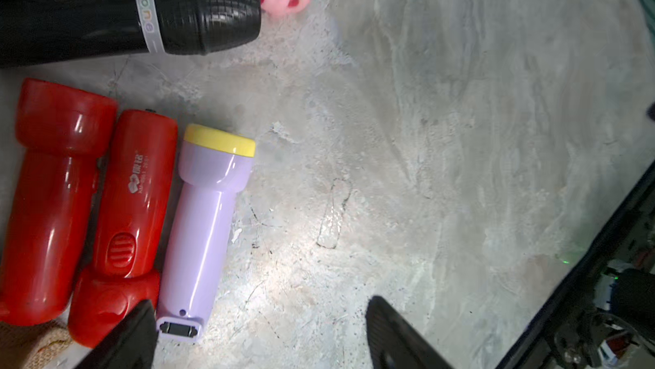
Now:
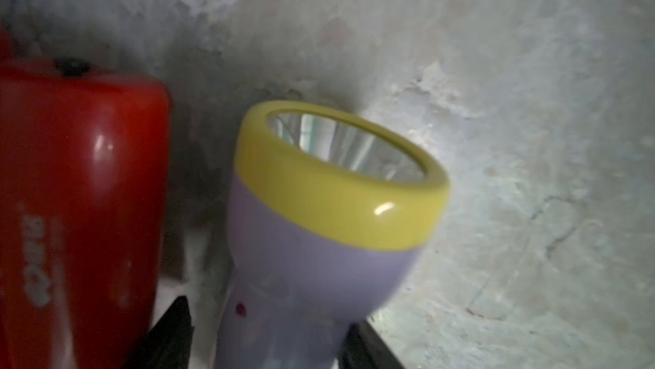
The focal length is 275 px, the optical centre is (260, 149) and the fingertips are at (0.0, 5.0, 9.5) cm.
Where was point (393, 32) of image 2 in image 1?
[261, 110]
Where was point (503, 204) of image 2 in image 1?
[317, 182]
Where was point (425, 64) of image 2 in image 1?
[274, 122]
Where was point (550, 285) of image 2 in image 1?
[350, 225]
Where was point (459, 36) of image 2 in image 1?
[284, 112]
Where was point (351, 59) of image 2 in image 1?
[246, 119]
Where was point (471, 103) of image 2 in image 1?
[294, 137]
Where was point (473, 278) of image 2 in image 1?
[315, 223]
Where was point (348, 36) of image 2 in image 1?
[245, 111]
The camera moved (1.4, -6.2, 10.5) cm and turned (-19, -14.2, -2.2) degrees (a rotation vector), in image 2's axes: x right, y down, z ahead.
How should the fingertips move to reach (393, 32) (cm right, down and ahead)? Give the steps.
Match in image 1: (261, 110)
Lens distortion: small
Without the rotation = (261, 110) rotated by (19, 14.2, 2.2) degrees = (339, 6)
Shift in x = 339 − 393 = -54 px
Pixels from centre = 339 − 260 = 79 px
Depth = (focal length × move right − pixels from centre × move ahead) / shift = (275 × 1.4 − 79 × 10.5) / (-54) = (385 − 829.5) / (-54) = -444.5 / (-54) = 8.2 cm
Right of the camera ≈ 4.0 cm
Down from the camera ≈ -3.3 cm
From the fingertips = (right, down, depth) − fingertips = (4.0, -3.3, 8.2) − (0.0, 5.0, 9.5) = (4.0, -8.3, -1.3) cm
Is that point where the fingertips would close? no
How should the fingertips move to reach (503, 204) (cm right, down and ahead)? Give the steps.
Match in image 1: (317, 182)
Lens distortion: small
Without the rotation = (317, 182) rotated by (19, 14.2, 2.2) degrees = (396, 92)
Shift in y = 92 − 204 = -112 px
Pixels from centre = 92 − 149 = -57 px
Depth = (focal length × move down − pixels from centre × move ahead) / shift = (275 × (-6.2) − (-57) × 10.5) / (-112) = (-1705 − (-598.5)) / (-112) = -1106.5 / (-112) = 9.9 cm
Right of the camera ≈ 8.8 cm
Down from the camera ≈ 1.8 cm
From the fingertips = (right, down, depth) − fingertips = (8.8, 1.8, 9.9) − (0.0, 5.0, 9.5) = (8.8, -3.2, 0.4) cm
Is that point where the fingertips would close? no
